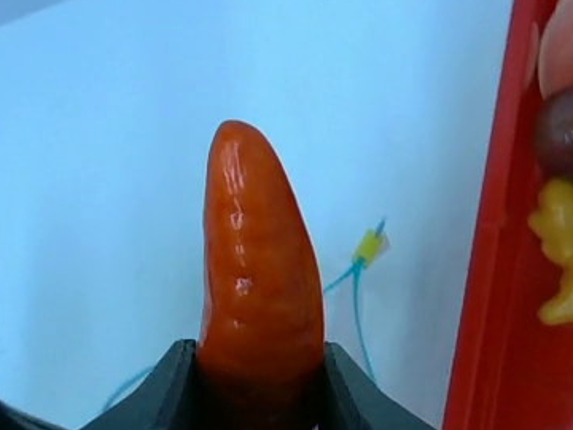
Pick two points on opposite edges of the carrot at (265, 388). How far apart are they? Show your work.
True span ~ 2.0 cm
Opposite edges: (201, 386), (315, 390)
Apparent span = sqrt((315 - 201)**2 + (390 - 386)**2) = 114 px
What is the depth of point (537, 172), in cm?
39.8
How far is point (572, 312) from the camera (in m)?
0.369
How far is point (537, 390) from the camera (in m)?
0.382
